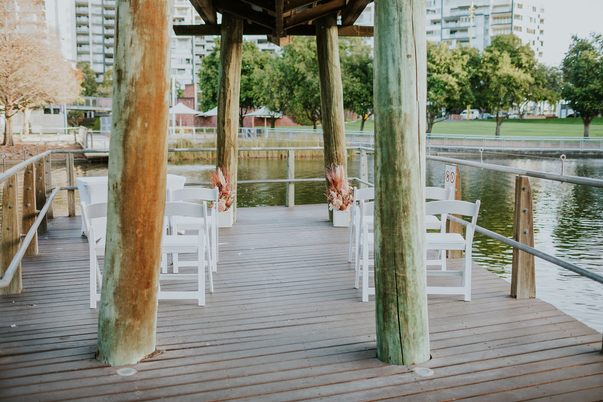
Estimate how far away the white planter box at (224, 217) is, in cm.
751.2
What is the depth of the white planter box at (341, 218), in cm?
750.4
